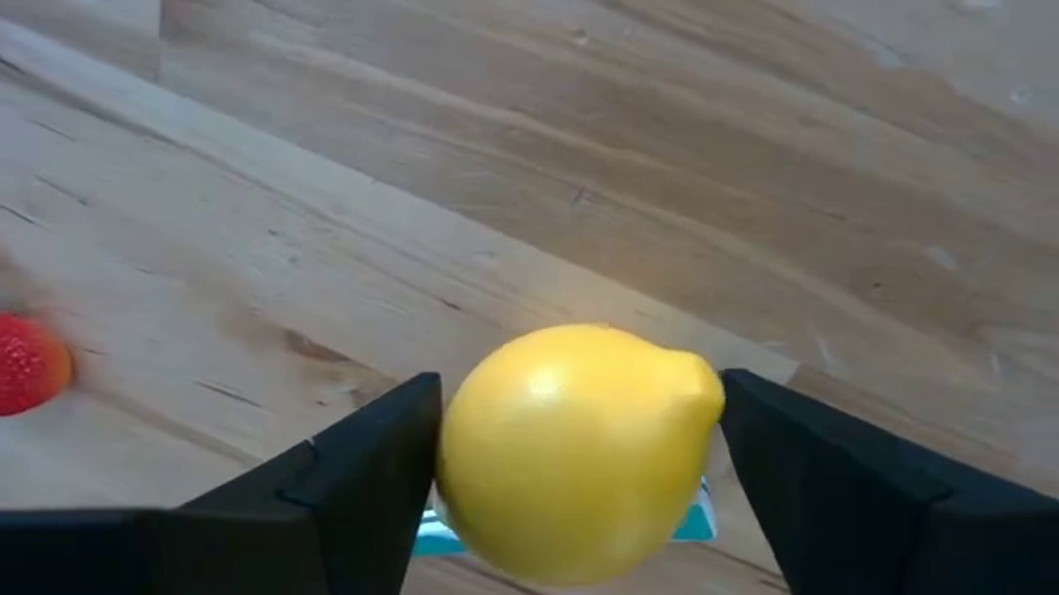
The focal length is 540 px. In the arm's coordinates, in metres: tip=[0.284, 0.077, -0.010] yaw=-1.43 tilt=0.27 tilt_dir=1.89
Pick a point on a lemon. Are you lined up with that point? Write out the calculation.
Lemon: at (575, 432)
Where the gripper would land: (591, 387)
Gap right in the picture ≈ 0.002 m
Gap up in the picture ≈ 0.011 m (measured parallel to the ground, though from here the point appears below the landing spot)
Picture right, in the arm's axes = (cos(yaw), sin(yaw)) = (cos(-1.43), sin(-1.43)) = (0.140, -0.990)
Picture up, in the arm's axes = (-sin(yaw), cos(yaw)) = (0.990, 0.140)
Move = gap right × picture right + gap up × picture up = 0.002 × (0.140, -0.990) + 0.011 × (0.990, 0.140) = (0.011, 0.000) m
New position = tip + move = (0.284, 0.077) + (0.011, 0.000) = (0.295, 0.077) m
Distance to move = √(0.011² + 0.000²) = 0.011 m
Lined up (within 0.02 m)? 0.011 < 0.02, so yes
